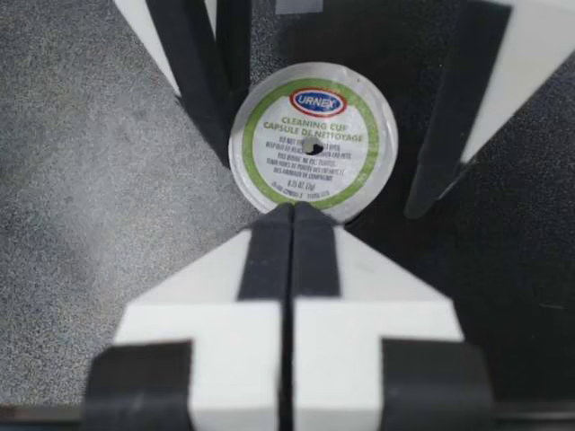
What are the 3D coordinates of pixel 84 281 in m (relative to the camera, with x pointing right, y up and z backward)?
(-0.072, -0.021, -0.204)

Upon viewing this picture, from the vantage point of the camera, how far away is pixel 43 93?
0.728 feet

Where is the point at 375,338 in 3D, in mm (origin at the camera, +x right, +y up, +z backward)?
(11, -13, -67)

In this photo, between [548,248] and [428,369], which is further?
[548,248]

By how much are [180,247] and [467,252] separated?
97 mm

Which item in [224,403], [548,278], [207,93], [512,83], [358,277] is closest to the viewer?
[224,403]

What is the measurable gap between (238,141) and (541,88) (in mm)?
106

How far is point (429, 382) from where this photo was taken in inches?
2.41

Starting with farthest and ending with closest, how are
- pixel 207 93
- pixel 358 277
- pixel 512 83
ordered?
pixel 207 93, pixel 512 83, pixel 358 277

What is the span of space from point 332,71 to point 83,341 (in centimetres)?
12.5

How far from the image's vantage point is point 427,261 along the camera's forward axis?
18.5cm

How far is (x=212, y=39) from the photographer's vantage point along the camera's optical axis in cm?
13.5

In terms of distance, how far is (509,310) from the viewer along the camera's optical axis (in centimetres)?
17.8

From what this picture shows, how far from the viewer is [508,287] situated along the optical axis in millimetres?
179

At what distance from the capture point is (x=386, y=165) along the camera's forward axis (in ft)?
0.510

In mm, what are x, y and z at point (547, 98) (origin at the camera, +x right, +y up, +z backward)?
(87, 42, -190)

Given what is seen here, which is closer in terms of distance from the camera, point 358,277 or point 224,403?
point 224,403

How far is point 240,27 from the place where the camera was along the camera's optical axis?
149 millimetres

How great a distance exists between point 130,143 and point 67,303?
0.203ft

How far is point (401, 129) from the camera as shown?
0.637 ft

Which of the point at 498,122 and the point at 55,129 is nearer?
the point at 498,122

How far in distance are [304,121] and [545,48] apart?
7.4cm
